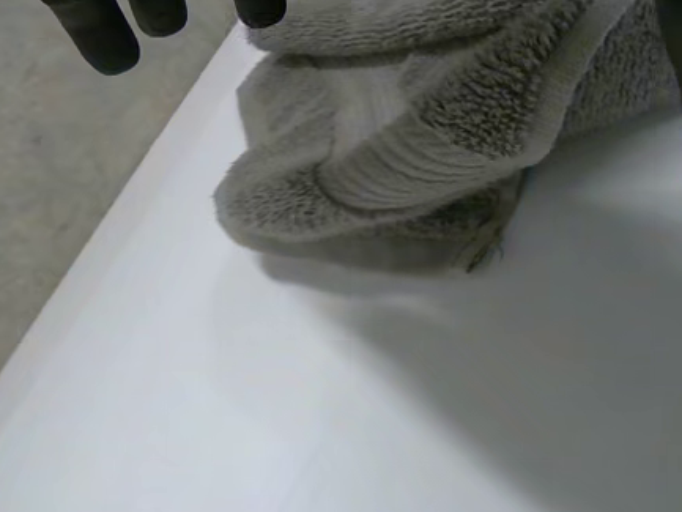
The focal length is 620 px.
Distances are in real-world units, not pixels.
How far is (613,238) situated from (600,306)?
0.81 inches

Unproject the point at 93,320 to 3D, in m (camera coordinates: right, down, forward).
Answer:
(-0.196, 0.051, 0.497)

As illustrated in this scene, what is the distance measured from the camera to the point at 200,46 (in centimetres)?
69.4

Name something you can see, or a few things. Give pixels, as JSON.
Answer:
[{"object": "towel", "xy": [415, 134]}]

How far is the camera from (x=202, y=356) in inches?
12.45

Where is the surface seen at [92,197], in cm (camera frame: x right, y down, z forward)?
(-27.2, -6.4, 67.8)

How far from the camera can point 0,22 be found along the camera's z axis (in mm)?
597

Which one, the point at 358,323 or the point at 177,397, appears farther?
the point at 177,397

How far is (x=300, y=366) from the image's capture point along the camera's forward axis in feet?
0.810

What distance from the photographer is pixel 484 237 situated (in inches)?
7.67

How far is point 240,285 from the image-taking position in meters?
0.324

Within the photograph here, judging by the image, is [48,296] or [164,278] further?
[48,296]

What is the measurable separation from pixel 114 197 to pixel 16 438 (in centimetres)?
28.2

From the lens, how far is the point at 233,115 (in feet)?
1.647

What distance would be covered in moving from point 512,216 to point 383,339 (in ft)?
0.201

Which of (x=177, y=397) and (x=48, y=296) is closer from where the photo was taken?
(x=177, y=397)

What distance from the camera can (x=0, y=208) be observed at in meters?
0.639

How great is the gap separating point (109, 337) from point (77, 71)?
338 mm
